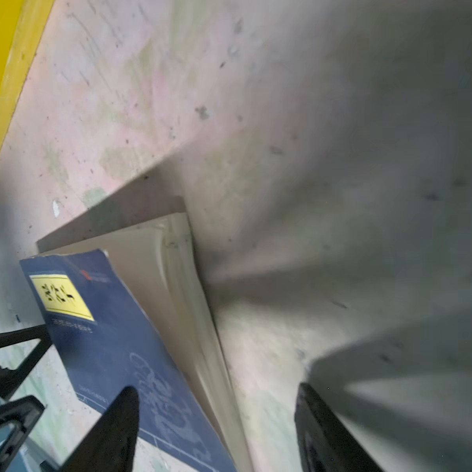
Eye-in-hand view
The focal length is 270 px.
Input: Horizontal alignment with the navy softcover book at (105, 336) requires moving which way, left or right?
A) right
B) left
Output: B)
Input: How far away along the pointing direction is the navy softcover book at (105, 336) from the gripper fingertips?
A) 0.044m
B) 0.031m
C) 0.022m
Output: A)
